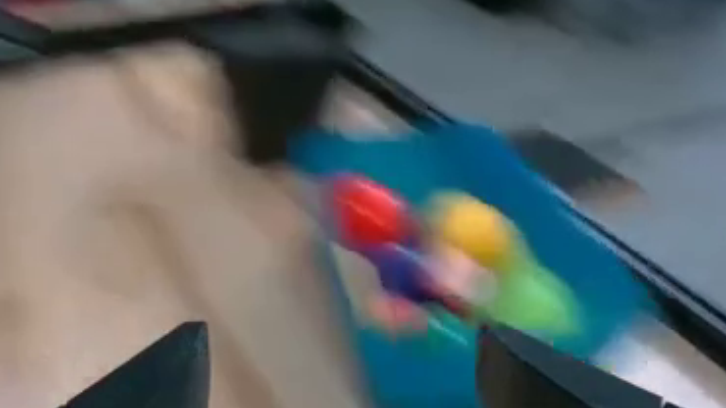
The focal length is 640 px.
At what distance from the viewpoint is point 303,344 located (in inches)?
13.36

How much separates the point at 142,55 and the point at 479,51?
2.489 m

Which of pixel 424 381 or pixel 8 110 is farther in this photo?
pixel 8 110

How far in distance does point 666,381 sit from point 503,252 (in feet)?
0.342

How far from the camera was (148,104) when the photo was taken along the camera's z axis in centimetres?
56.2

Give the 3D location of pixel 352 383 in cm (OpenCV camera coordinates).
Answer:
(-0.6, 9.1, 32.1)

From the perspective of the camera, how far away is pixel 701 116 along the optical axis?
8.365 ft

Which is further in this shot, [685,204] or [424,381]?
[685,204]

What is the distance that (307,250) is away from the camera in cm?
40.6

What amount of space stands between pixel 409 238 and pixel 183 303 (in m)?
0.148

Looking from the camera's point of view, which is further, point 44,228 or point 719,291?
point 719,291

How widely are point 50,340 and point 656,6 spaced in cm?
359.6

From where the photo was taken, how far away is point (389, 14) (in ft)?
10.936

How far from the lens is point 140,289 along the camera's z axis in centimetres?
36.3

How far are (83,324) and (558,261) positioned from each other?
258 mm

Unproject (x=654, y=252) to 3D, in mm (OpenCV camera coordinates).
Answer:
(798, 136, 1844)

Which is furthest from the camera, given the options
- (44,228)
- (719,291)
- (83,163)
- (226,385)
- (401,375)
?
(719,291)

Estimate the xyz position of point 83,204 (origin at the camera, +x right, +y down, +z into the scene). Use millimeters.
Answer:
(-195, 1, 429)

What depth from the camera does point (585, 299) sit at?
32.2 centimetres

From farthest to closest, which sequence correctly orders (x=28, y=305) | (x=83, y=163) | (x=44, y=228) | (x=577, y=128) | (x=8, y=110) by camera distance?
(x=577, y=128) → (x=8, y=110) → (x=83, y=163) → (x=44, y=228) → (x=28, y=305)

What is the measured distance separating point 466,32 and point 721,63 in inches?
43.37

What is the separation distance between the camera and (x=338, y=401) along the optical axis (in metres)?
0.311

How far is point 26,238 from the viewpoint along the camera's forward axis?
1.298ft
